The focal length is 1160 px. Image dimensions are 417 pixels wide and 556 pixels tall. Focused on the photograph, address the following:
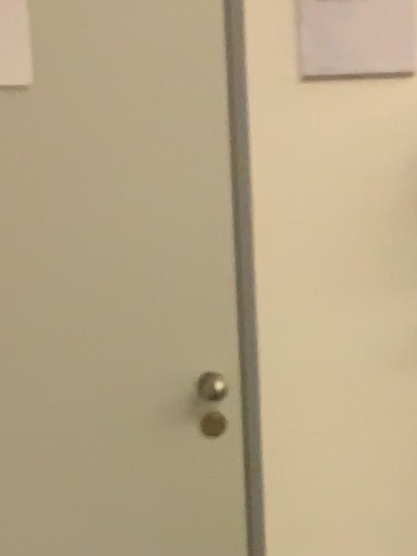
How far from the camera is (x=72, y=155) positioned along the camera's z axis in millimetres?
2276

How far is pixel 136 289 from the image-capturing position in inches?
91.2

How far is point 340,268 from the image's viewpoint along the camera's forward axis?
7.54 ft

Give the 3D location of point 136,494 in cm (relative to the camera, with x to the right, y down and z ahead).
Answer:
(-15, 45, 238)

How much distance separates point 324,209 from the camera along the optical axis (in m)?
2.28

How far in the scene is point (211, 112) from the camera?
2262 mm

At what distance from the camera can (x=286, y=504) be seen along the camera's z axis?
2395 millimetres

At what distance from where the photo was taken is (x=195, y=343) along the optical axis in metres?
2.33

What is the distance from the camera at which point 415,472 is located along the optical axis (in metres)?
2.34

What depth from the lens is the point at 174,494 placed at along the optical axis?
239cm
